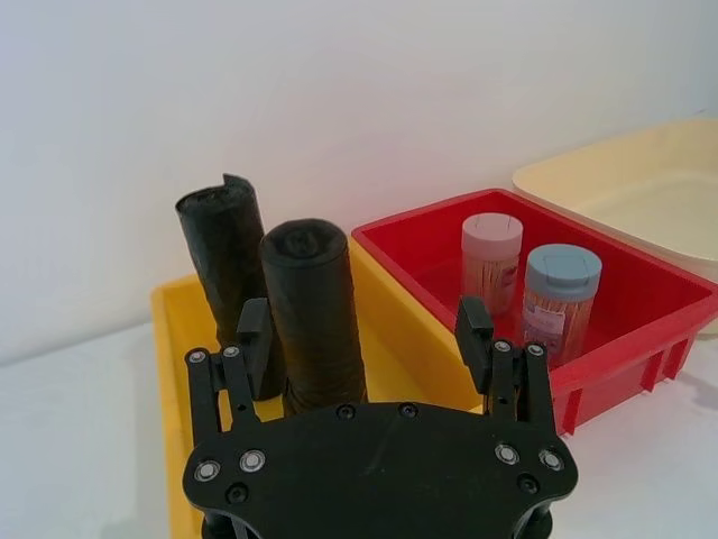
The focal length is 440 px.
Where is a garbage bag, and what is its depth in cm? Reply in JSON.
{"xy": [312, 304], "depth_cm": 21.9}
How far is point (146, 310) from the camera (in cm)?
44.1
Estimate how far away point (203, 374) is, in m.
0.144
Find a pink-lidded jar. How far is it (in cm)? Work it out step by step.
Pixel: (493, 264)
Edges: (462, 261), (517, 268)
Span in pixels = sqrt((517 - 462)**2 + (268 - 261)**2) = 55 px
Physical span ~ 4.8 cm
Depth = focal length * physical span / span in pixels = 440 * 4.8 / 55 = 38.4 cm
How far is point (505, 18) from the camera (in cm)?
45.1
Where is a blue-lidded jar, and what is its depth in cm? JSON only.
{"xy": [561, 297], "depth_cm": 32.0}
